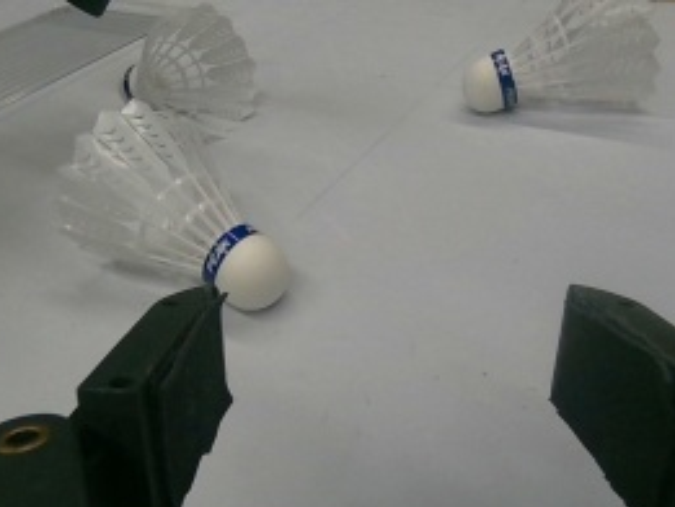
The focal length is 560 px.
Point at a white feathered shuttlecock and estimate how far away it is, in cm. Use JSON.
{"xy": [146, 210], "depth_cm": 18.7}
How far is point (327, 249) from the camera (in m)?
0.215
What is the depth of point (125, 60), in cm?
39.2
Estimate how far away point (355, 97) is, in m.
0.308
